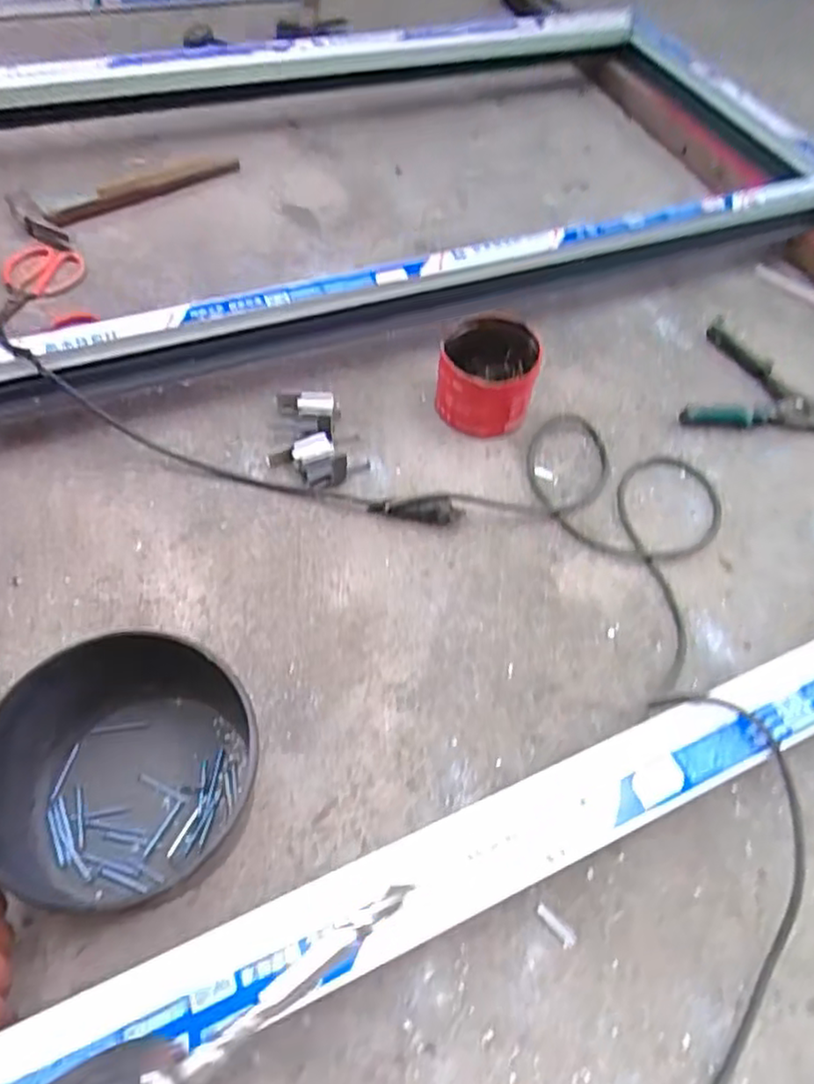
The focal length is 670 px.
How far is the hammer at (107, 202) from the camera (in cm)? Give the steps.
Opposite edges: (8, 210), (240, 167)
Physical size across the line of sight ≈ 37.0 cm
Size in pixels = √((240 - 8)² + (210 - 167)²) = 236 px
Depth = focal length × physical size / size in pixels = 670 × 37.0 / 236 = 105.0 cm
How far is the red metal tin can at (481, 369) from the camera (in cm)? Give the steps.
Opposite edges: (490, 315), (489, 438)
Physical size across the line of sight ≈ 14.0 cm
Size in pixels = √((490 - 489)² + (438 - 315)²) = 123 px
Depth = focal length × physical size / size in pixels = 670 × 14.0 / 123 = 76.3 cm
